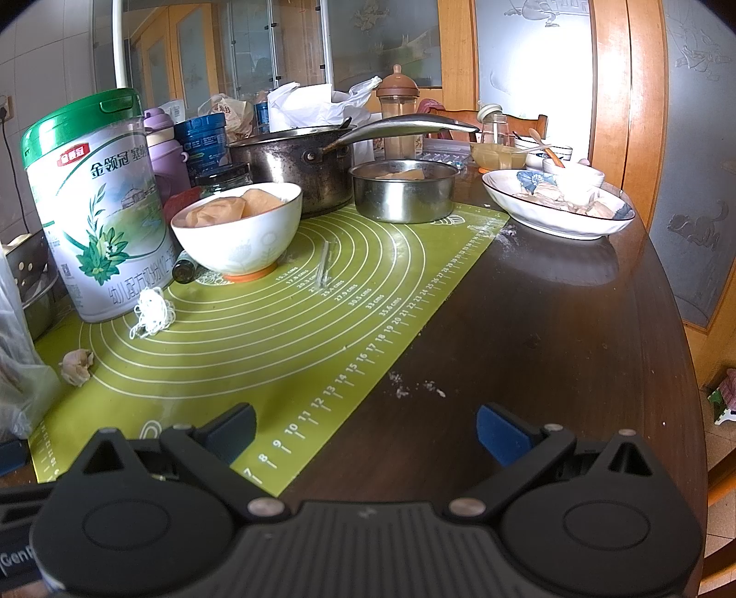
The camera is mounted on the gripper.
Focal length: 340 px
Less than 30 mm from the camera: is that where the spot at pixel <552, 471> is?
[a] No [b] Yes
[a]
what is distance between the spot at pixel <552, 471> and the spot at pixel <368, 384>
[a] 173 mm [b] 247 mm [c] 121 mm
[c]
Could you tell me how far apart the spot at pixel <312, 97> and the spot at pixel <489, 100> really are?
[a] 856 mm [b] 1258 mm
[a]
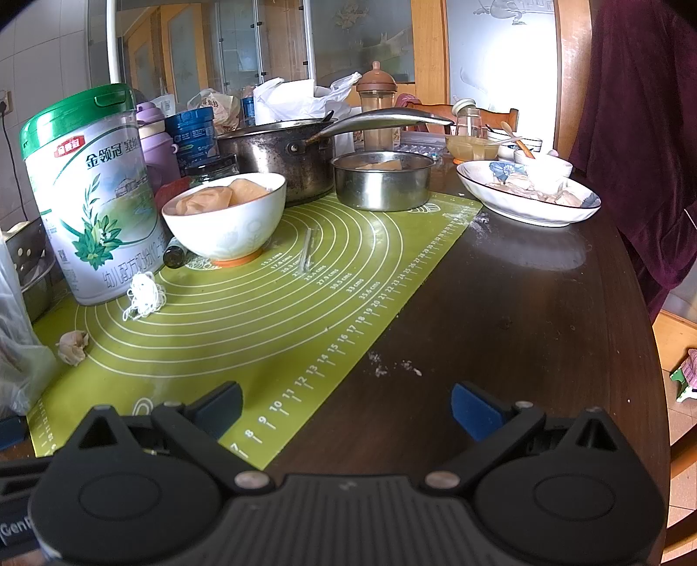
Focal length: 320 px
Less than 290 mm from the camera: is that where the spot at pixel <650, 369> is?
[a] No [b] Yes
[b]
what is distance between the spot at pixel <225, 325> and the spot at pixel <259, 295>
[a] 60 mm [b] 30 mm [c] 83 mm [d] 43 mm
[d]
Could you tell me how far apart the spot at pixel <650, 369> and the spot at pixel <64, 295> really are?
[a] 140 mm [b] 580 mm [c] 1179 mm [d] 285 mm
[b]
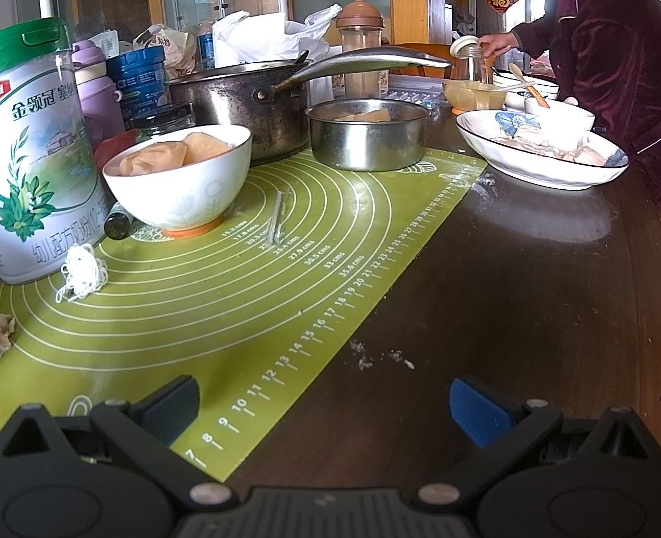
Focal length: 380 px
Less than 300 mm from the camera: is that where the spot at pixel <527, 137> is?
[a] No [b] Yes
[a]
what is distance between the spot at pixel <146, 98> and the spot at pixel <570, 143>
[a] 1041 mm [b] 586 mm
[b]
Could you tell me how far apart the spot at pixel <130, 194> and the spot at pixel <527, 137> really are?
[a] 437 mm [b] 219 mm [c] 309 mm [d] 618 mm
[a]
